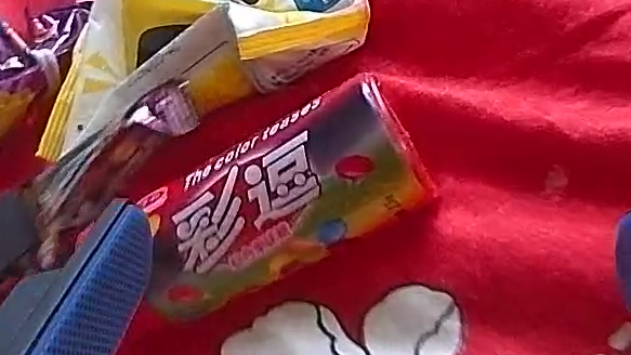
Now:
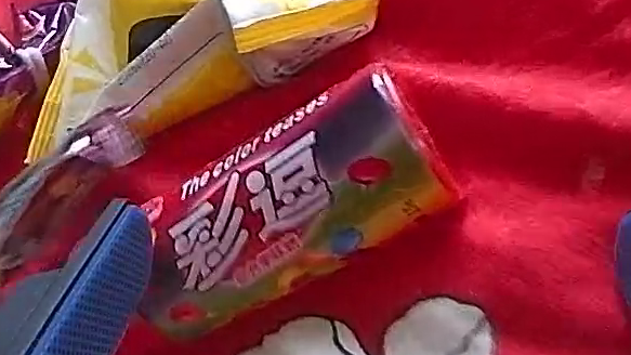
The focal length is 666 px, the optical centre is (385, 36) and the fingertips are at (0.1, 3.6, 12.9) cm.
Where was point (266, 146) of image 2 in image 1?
[263, 144]
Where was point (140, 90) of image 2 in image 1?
[148, 92]
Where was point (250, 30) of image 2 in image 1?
[252, 40]
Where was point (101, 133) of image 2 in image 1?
[111, 131]
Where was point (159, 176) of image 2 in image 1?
[164, 170]
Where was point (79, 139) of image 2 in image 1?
[90, 136]
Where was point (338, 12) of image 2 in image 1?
[333, 26]
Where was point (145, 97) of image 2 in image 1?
[153, 99]
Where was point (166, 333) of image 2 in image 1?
[164, 315]
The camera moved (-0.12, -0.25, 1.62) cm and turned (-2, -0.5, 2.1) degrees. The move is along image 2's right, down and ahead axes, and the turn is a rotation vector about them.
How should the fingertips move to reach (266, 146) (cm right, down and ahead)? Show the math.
Match in image 1: (263, 144)
Lens distortion: small
With the camera's turn undone = (263, 144) rotated by (2, 0.5, -2.1) degrees = (273, 124)
Shift in y = 124 - 146 = -22 px
Pixels from centre = 124 - 36 = 88 px
Depth = (focal length · move down - pixels from centre · move ahead) / shift = (666 · (-0.25) - 88 · 1.62) / (-22) = (-166.5 - 142.56) / (-22) = -309.06 / (-22) = 14.0 cm
Right of the camera = (x - centre x) · depth / focal length = (266 - 385) · 14.0 / 666 = -2.5 cm
Down from the camera = (y - centre y) · depth / focal length = (146 - 36) · 14.0 / 666 = 2.3 cm
Offset = (right, down, depth) - fingertips = (-2.5, 2.3, 14.0) - (0.1, 3.6, 12.9) = (-2.6, -1.3, 1.1) cm
Is that point where the fingertips would close? maybe
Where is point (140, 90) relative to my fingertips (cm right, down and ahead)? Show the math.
Match in image 1: (148, 92)
Lens distortion: small
With the camera's turn undone = (148, 92) rotated by (2, 0.5, -2.1) degrees = (157, 77)
Shift in x = 157 - 140 = 17 px
Pixels from centre = 157 - 385 = -228 px
Depth = (focal length · move right - pixels from centre · move ahead) / shift = (666 · (-0.12) - (-228) · 1.62) / 17 = (-79.92 - (-369.36)) / 17 = 289.44 / 17 = 17.0 cm
Right of the camera ≈ -6.6 cm
Down from the camera ≈ 1.5 cm
Offset = (right, down, depth) - fingertips = (-6.6, 1.5, 17.0) - (0.1, 3.6, 12.9) = (-6.7, -2.1, 4.1) cm
Is that point where the fingertips would close? no
